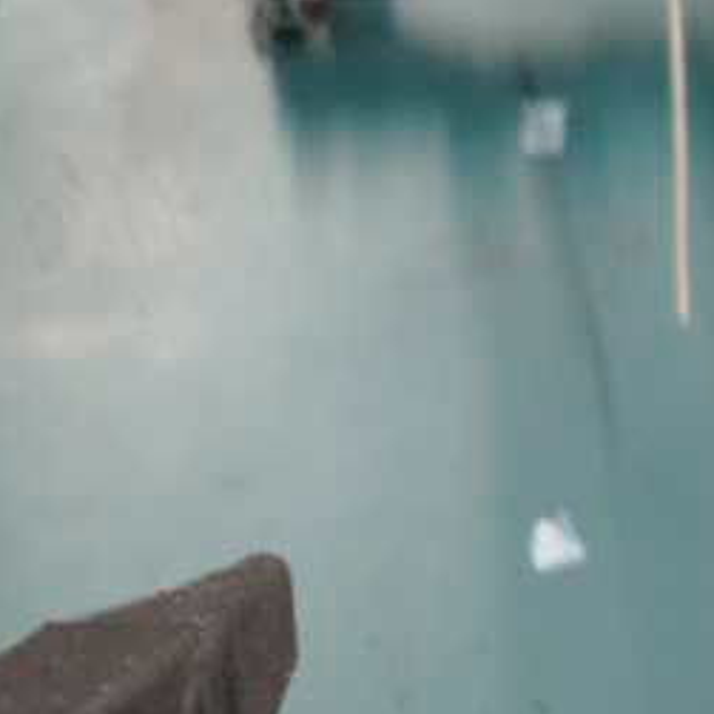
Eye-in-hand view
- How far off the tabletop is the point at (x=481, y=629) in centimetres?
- 0.0 centimetres
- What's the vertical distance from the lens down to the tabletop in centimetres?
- 26.1 centimetres
